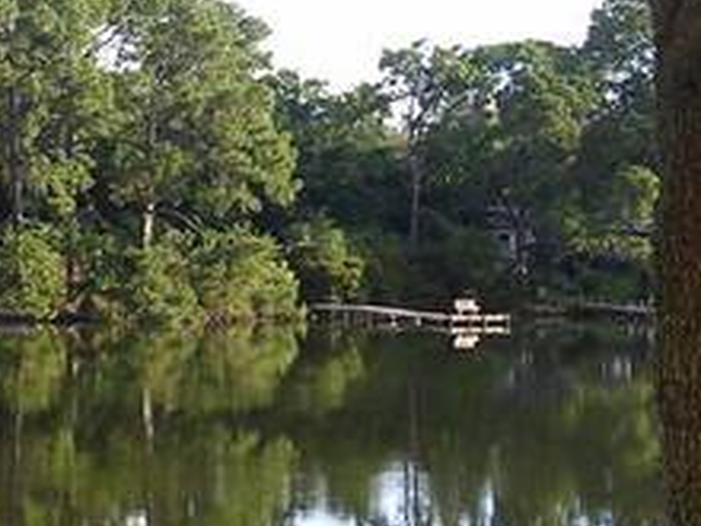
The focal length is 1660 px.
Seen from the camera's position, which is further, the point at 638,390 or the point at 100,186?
the point at 100,186

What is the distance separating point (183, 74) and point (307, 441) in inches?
804

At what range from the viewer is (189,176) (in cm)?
3535

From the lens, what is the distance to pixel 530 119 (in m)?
38.9

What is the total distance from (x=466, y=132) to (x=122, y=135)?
9261mm

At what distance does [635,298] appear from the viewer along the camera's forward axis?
40.6 metres

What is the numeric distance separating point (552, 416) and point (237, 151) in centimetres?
1765

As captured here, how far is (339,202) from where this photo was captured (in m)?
42.2

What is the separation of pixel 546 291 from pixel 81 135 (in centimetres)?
1243

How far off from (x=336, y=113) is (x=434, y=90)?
2500 millimetres

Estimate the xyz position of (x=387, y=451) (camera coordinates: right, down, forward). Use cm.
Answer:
(31, 167, 1497)

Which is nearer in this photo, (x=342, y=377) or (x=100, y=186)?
(x=342, y=377)

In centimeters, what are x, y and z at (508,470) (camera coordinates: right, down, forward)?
(126, 170, 1396)

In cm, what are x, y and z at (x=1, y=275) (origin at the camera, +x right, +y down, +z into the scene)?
(-708, 25, 3332)

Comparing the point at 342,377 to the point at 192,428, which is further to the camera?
the point at 342,377

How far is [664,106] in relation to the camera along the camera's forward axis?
1.98 meters

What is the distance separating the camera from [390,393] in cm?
2041

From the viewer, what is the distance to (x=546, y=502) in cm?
1236

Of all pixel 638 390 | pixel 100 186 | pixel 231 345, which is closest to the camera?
pixel 638 390

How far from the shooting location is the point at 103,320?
34.4 metres

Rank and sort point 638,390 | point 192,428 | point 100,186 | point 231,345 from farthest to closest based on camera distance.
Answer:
1. point 100,186
2. point 231,345
3. point 638,390
4. point 192,428

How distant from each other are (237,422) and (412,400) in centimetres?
340

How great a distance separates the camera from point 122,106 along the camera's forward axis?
34841 millimetres
